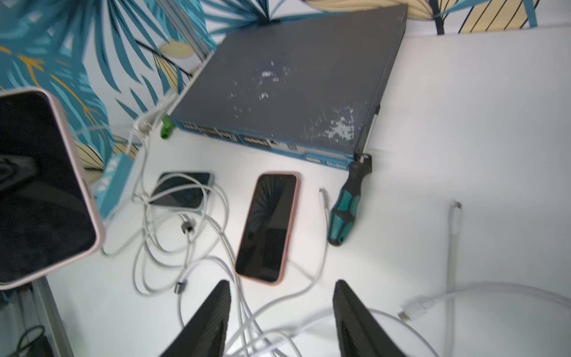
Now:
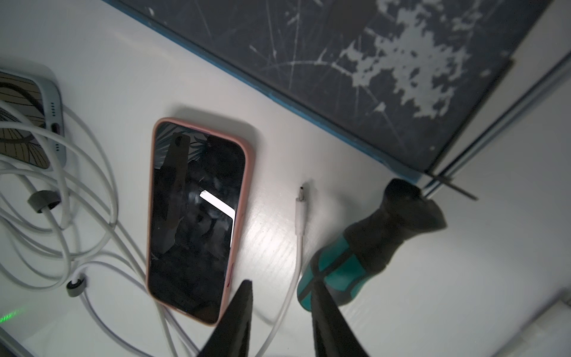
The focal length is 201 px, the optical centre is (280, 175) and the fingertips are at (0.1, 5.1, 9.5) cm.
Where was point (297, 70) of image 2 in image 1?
[313, 138]
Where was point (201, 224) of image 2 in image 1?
[273, 214]
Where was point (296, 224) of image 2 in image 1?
[321, 203]
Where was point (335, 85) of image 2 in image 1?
[324, 139]
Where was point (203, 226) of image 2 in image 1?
[274, 215]
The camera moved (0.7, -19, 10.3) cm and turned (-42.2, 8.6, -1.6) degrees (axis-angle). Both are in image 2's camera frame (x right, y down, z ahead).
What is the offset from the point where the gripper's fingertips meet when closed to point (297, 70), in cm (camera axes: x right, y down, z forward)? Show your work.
Match in image 1: (313, 138)
Lens distortion: small
With the camera's turn undone = (313, 138) rotated by (42.2, -8.6, 1.6) degrees = (296, -83)
Disparity in y = -83 - 70 = -153 px
Pixels from centre = -83 - 175 = -258 px
Depth = (focal length * move down - pixels from centre * move ahead) / disparity = (201 * (-19) - (-258) * 10.3) / (-153) = (-3819 - (-2657.4)) / (-153) = -1161.6 / (-153) = 7.6 cm
Right of the camera ≈ 0.6 cm
Down from the camera ≈ -3.7 cm
Offset = (right, down, depth) - fingertips = (0.6, -3.7, 7.6) - (0.1, 5.1, 9.5) = (0.5, -8.8, -1.9) cm
Between the fingers? no
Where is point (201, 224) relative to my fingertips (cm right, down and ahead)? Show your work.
Match in image 1: (273, 214)
Lens distortion: small
With the camera's turn undone = (273, 214) rotated by (42.2, -8.6, 1.6) degrees = (239, 51)
Disparity in y = 51 - 224 = -173 px
Pixels from centre = 51 - 175 = -124 px
Depth = (focal length * move down - pixels from centre * move ahead) / disparity = (201 * (-19) - (-124) * 10.3) / (-173) = (-3819 - (-1277.2)) / (-173) = -2541.8 / (-173) = 14.7 cm
Right of the camera ≈ -5.8 cm
Down from the camera ≈ 3.3 cm
Offset = (right, down, depth) - fingertips = (-5.8, 3.3, 14.7) - (0.1, 5.1, 9.5) = (-5.9, -1.8, 5.2) cm
Between the fingers? no
